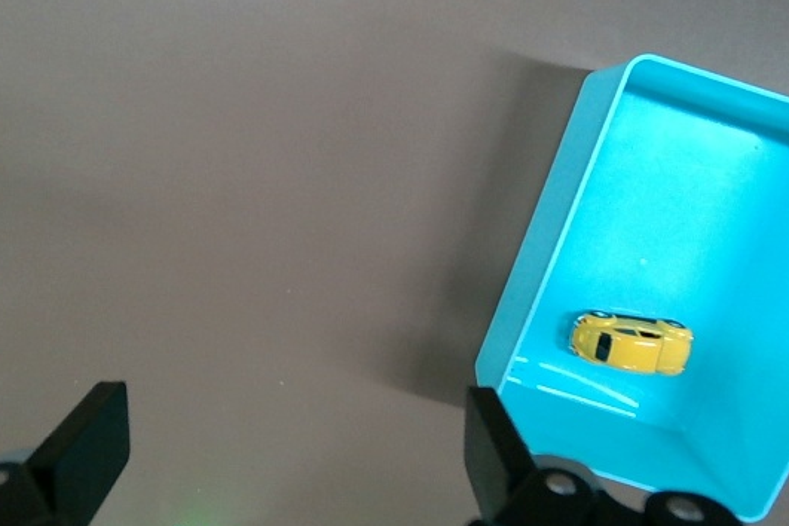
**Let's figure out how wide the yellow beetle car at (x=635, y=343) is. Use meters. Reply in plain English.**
The yellow beetle car at (x=635, y=343) is approximately 0.049 meters in width.

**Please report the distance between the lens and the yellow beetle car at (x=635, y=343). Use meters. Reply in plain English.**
The depth of the yellow beetle car at (x=635, y=343) is 0.501 meters.

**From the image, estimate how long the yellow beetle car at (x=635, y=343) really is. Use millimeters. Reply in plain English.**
The true length of the yellow beetle car at (x=635, y=343), not its pixel size, is 100 millimeters.

